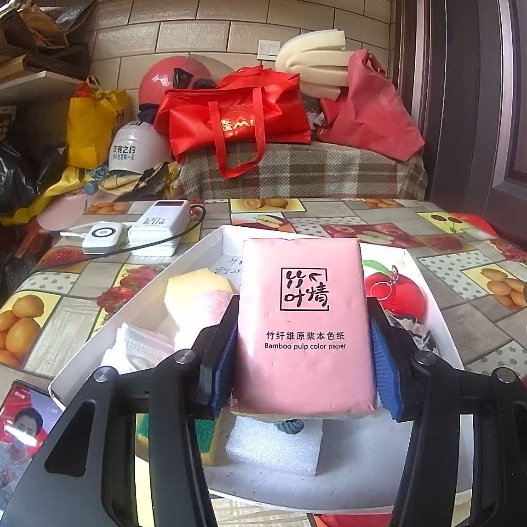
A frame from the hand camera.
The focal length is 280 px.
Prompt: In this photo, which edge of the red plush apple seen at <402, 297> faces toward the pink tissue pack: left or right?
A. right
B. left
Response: B

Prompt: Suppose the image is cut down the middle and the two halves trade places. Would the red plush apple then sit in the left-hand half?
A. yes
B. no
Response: A

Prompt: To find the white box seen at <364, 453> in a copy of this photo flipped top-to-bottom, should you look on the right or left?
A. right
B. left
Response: A

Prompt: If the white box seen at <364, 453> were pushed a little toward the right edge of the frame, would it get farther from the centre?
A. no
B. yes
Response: B

